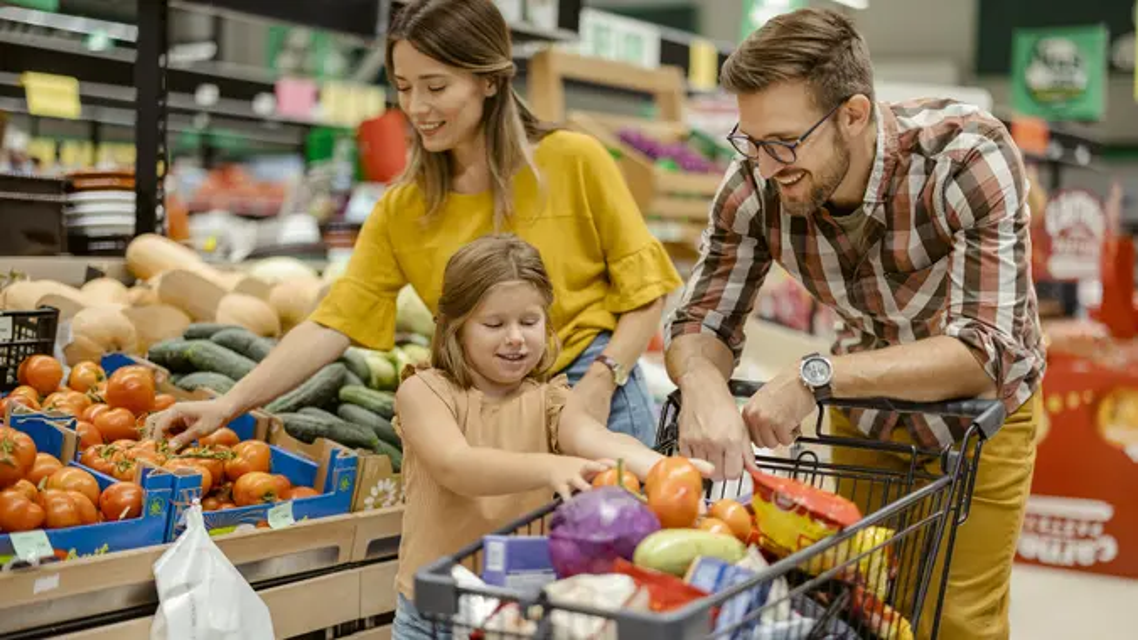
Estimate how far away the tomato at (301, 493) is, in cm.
283.6
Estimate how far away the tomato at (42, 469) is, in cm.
260.1
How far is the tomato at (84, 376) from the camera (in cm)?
327.1
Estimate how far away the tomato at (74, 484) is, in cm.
255.1
